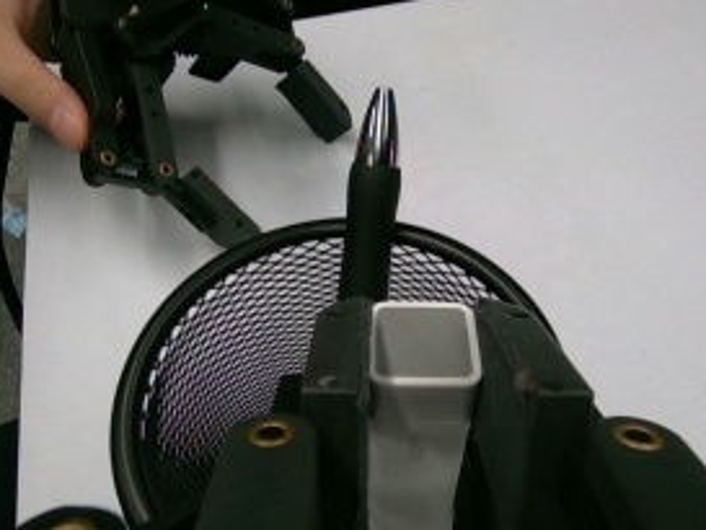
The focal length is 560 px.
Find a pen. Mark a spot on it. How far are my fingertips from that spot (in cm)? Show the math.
Where the fingertips would meet: at (410, 345), depth ≈ 11.2 cm
Pen: at (373, 174), depth ≈ 12.0 cm
Ahead = object depth - fingertip depth = 12.0 - 11.2 = 0.8 cm
Right of the fingertips ≈ -0.7 cm
Down from the fingertips ≈ -3.6 cm
Distance = √(ahead² + right² + down²) = √(0.8² + (-0.7)² + (-3.6)²) = 3.8 cm
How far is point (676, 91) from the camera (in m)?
0.328
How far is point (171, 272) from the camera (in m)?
0.252
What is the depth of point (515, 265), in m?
0.253
